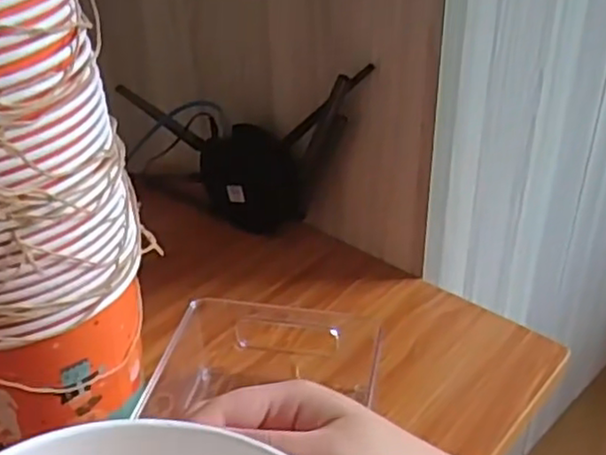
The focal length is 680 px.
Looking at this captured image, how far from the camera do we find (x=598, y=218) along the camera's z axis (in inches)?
41.26

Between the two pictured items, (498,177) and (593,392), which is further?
(593,392)

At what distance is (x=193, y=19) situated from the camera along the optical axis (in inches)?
29.26

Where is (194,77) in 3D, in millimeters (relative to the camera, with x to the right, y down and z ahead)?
(-124, -172, 783)

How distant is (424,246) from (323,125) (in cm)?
15.1

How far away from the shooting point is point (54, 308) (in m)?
0.418

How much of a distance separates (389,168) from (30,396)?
1.187 ft

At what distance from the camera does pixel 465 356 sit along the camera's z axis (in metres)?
0.578

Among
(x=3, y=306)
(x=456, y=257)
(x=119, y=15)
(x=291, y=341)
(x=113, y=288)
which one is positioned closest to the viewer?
(x=3, y=306)

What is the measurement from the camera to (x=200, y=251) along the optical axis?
69.6 cm

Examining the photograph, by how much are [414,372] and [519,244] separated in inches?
14.00

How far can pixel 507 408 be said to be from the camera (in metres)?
0.538

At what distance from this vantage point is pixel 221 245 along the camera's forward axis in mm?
711

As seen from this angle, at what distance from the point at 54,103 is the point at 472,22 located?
35.5cm

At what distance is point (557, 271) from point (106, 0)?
2.407 ft

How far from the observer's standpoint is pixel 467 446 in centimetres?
51.5

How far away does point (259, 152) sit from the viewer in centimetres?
70.8

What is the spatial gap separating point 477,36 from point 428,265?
8.76 inches

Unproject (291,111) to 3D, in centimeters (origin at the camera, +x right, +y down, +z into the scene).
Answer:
(-1.1, -11.8, 69.3)

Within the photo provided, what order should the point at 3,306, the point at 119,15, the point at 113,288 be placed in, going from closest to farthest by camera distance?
the point at 3,306, the point at 113,288, the point at 119,15

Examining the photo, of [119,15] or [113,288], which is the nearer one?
[113,288]

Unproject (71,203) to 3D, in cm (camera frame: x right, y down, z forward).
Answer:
(-13.5, -1.4, 40.0)

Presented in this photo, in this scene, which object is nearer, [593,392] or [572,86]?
[572,86]
